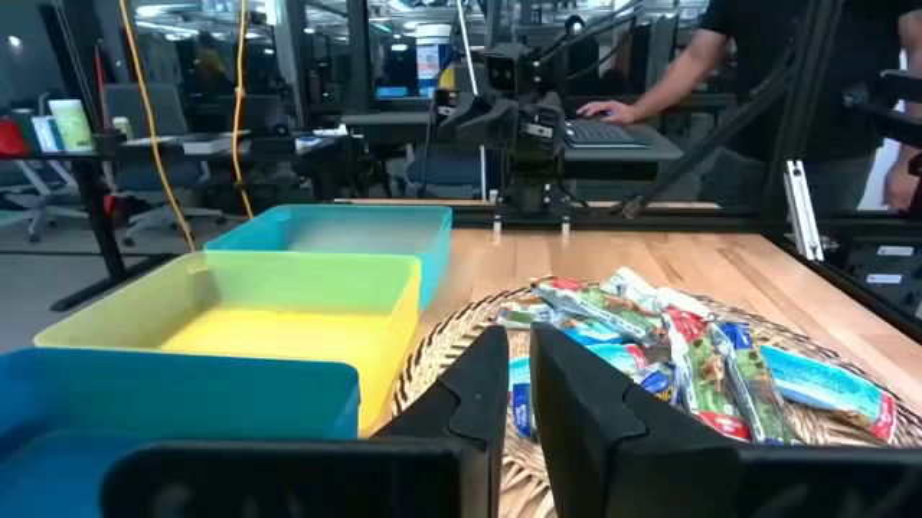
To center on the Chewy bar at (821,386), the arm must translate right.
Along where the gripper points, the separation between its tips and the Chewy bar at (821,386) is 18.2 cm.
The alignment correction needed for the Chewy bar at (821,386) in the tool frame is 24.2 cm right and 13.8 cm down.
